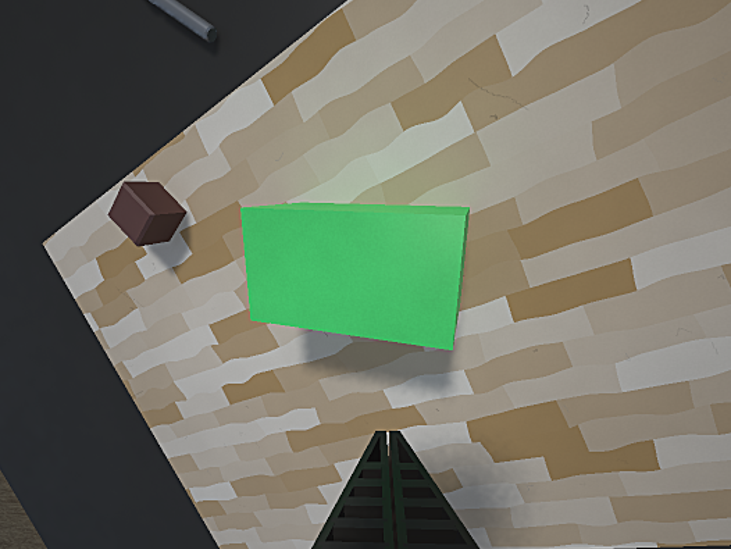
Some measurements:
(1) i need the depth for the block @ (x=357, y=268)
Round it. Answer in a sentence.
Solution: The depth of the block @ (x=357, y=268) is 11 centimetres.
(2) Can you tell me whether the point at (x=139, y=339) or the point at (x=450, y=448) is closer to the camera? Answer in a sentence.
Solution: Between the point at (x=139, y=339) and the point at (x=450, y=448), the one more in the foreground is the point at (x=450, y=448).
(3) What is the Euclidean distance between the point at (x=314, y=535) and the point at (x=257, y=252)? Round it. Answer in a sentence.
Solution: Measured in 3D, the distance from the point at (x=314, y=535) to the point at (x=257, y=252) is 19 centimetres.
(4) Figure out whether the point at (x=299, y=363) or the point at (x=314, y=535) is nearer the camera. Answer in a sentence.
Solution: Out of the point at (x=314, y=535) and the point at (x=299, y=363), closest to the camera is the point at (x=299, y=363).
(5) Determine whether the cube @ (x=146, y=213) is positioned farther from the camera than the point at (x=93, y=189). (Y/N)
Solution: N
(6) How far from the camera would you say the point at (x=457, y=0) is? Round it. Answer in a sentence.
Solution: Measured from the camera, the point at (x=457, y=0) is 12 centimetres away.
